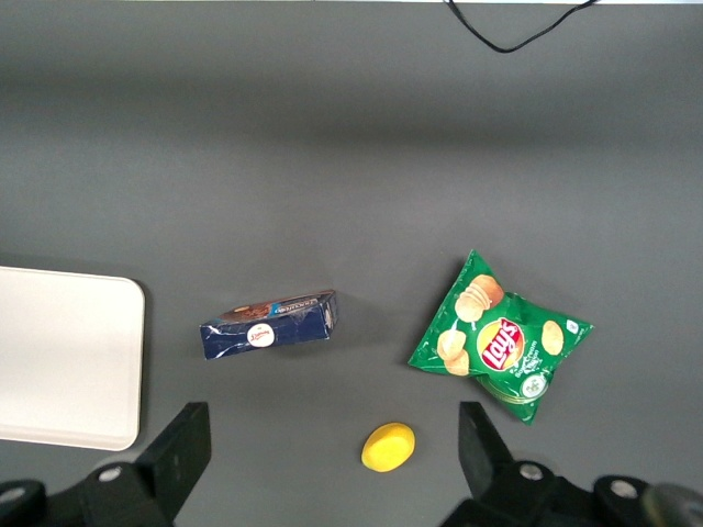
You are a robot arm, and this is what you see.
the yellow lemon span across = 6 cm
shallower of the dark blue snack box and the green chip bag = The dark blue snack box
